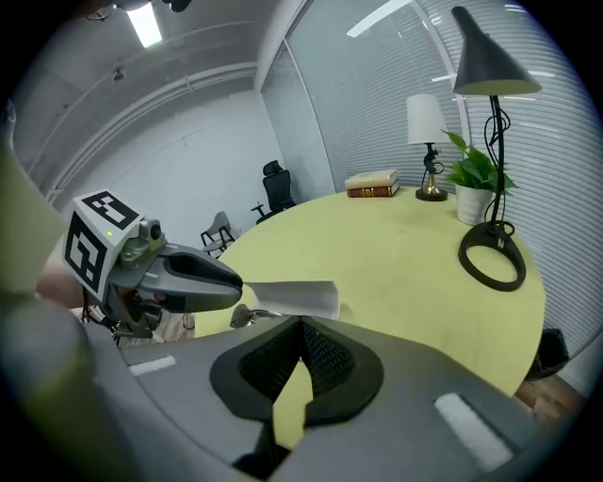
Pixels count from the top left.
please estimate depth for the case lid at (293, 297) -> That's 0.21m.
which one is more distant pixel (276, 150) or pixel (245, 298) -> That's pixel (276, 150).
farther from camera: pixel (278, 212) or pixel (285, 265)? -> My answer is pixel (278, 212).
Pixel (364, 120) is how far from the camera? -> 0.72m, roughly.
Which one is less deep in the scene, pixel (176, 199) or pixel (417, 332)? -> That would be pixel (417, 332).
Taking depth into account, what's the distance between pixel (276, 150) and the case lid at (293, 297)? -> Around 2.54m.
